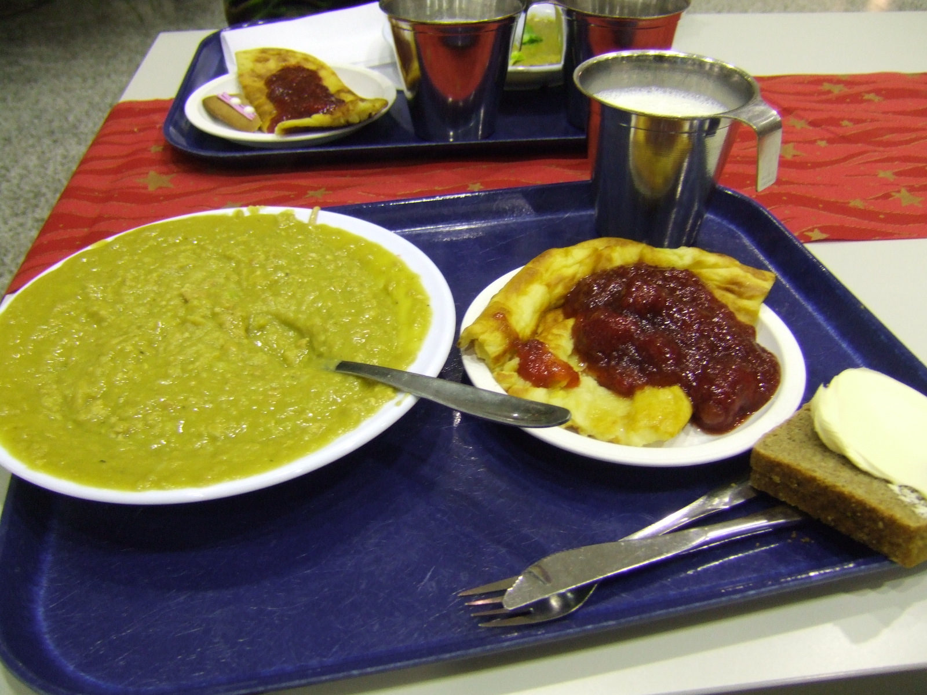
The real-world length of the pancake seen at <556, 335> comes to approximately 6.5 inches.
In the real world, the longest dimension of the white background plate seen at <689, 435> is about 6.2 inches.
A string stretched from the metal knife seen at <633, 555> to the blue cafeteria tray seen at <382, 135> would measure 17.9 inches.
In this image, the depth of the stainless steel tumbler seen at <668, 138> is roughly 20.5 inches.
In the depth comparison of the white background plate seen at <689, 435> and the blue cafeteria tray seen at <382, 135>, the closer one is the white background plate.
